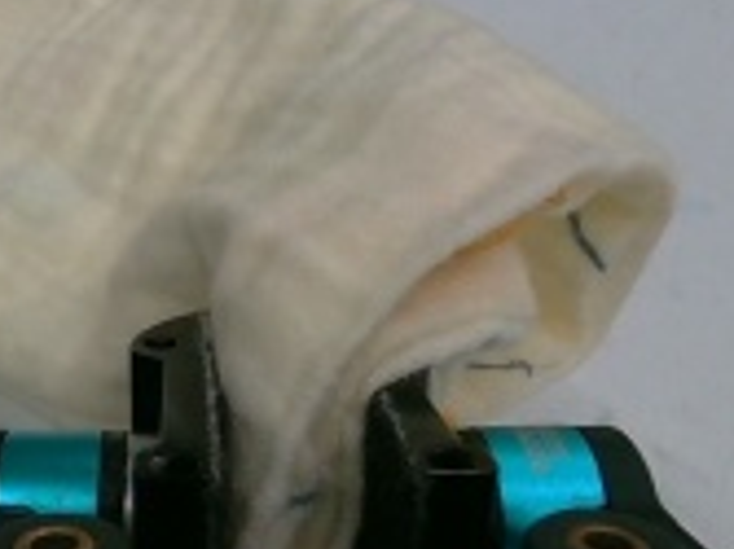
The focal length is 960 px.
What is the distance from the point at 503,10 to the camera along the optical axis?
0.963 ft

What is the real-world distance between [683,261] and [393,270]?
0.150 metres

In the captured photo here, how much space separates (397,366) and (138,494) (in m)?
0.030

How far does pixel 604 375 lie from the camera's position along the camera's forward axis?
20.4 centimetres

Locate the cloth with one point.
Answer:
[76,116]

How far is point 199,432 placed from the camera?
3.10 inches

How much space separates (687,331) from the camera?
0.214m

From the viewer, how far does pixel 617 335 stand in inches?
8.32

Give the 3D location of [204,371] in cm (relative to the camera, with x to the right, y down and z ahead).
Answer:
(-1.5, 0.9, 8.9)

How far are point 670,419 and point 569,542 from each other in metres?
0.133

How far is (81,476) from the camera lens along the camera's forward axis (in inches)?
2.96

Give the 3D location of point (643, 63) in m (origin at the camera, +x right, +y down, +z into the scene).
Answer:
(0.071, -0.055, 0.278)

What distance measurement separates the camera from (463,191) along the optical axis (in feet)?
0.333

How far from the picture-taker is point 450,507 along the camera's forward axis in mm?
77
